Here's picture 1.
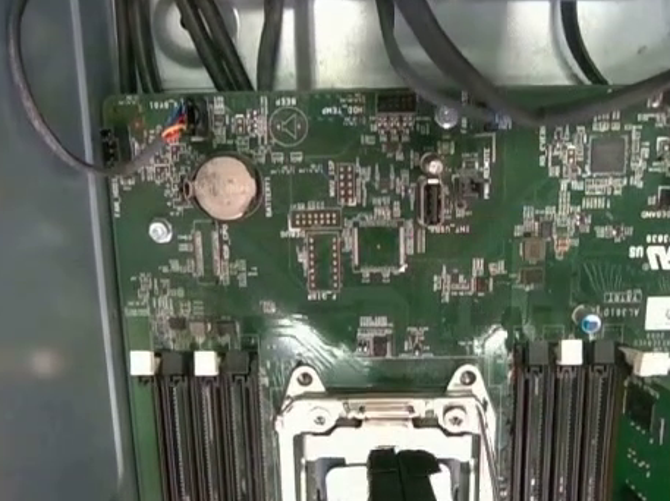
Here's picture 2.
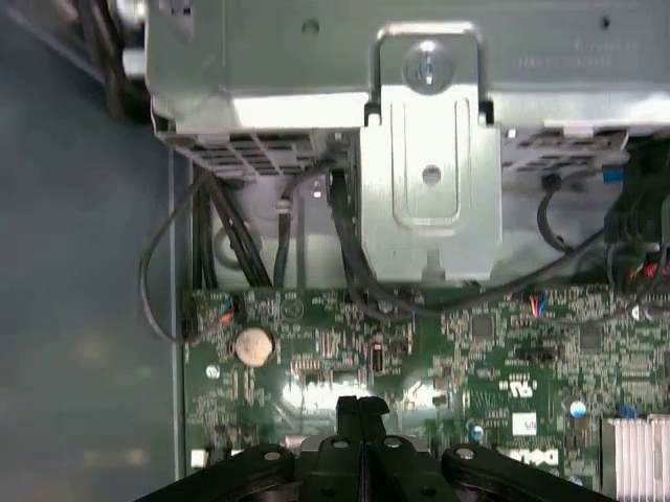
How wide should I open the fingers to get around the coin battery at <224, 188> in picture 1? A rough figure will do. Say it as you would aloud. Two centimetres.
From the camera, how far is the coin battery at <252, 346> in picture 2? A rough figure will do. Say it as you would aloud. Twenty-two centimetres.
